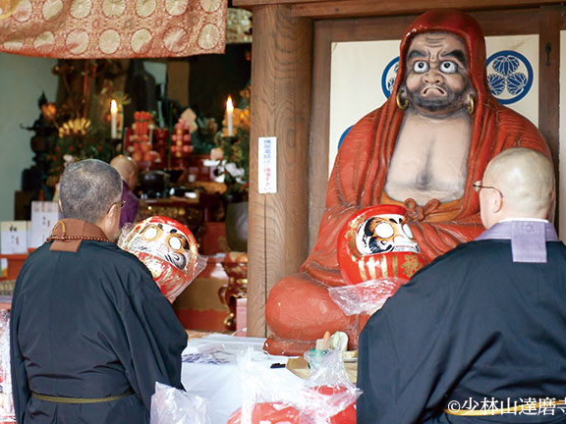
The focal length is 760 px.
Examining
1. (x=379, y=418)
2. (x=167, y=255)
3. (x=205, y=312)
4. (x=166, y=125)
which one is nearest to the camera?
(x=379, y=418)

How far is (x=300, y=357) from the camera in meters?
2.89

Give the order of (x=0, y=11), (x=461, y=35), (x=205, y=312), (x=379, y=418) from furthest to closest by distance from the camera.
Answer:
(x=205, y=312)
(x=0, y=11)
(x=461, y=35)
(x=379, y=418)

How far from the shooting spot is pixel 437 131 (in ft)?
11.3

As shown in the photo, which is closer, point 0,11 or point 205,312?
point 0,11

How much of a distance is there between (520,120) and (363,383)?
1849 mm

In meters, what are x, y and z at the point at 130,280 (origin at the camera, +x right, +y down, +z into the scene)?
(-0.40, 0.18, 1.96)

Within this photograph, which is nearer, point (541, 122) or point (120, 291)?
point (120, 291)

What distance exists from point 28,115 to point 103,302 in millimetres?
6393

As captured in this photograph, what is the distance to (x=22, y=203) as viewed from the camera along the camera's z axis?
25.1 feet

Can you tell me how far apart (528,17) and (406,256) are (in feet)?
6.18

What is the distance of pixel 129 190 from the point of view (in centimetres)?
490

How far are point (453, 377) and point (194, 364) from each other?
1.32 m

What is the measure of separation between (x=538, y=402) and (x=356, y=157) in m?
1.89

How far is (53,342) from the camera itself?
6.46ft

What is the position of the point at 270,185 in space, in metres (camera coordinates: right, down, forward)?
(-0.06, -0.13, 3.80)

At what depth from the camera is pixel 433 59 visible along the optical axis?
3367 millimetres

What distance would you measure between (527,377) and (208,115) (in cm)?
634

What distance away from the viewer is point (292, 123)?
12.5ft

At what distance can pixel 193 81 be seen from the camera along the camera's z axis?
309 inches

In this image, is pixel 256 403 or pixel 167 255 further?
pixel 167 255

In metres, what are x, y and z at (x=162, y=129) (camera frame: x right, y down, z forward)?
(-1.19, -0.82, 7.46)

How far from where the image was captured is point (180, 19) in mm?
3759
